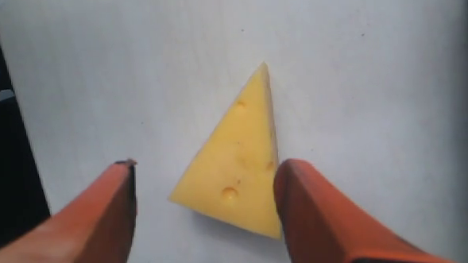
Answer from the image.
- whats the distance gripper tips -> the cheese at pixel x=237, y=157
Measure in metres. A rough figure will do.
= 0.04
